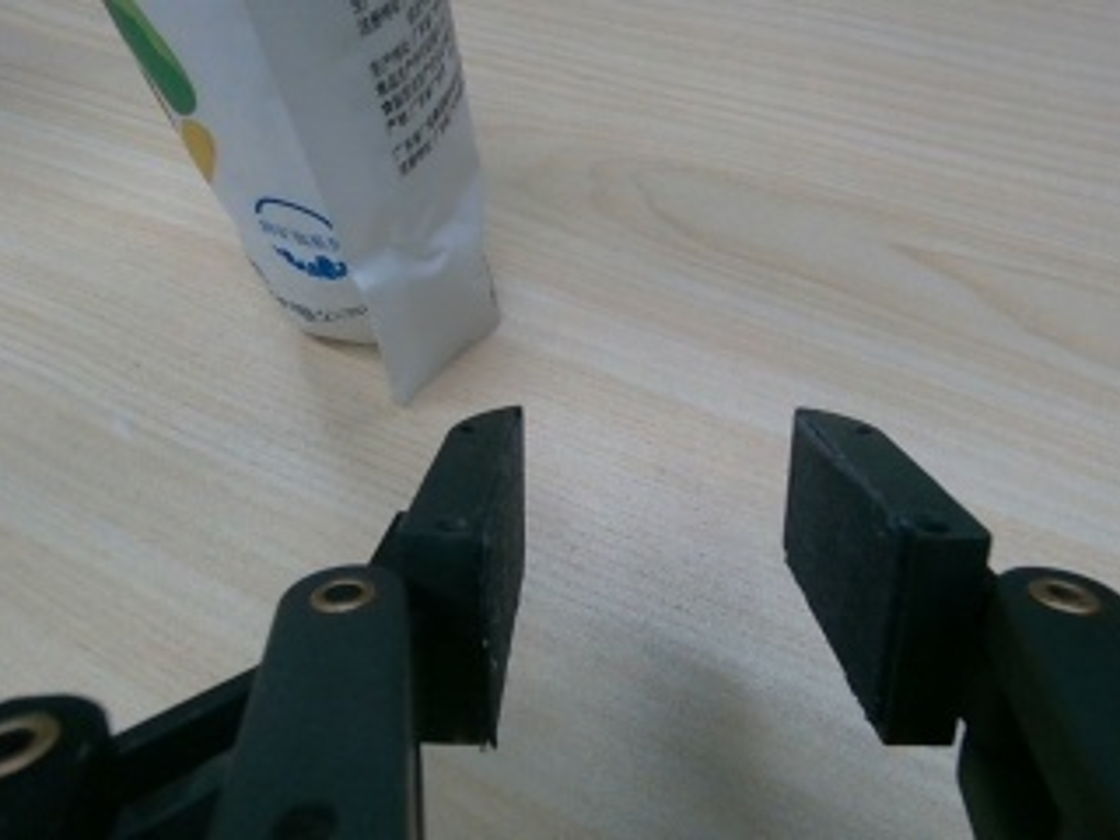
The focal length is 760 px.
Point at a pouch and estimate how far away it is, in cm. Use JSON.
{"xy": [351, 159], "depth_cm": 11.4}
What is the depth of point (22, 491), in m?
0.145
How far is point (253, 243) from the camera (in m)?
0.137
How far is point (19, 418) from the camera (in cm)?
15.7
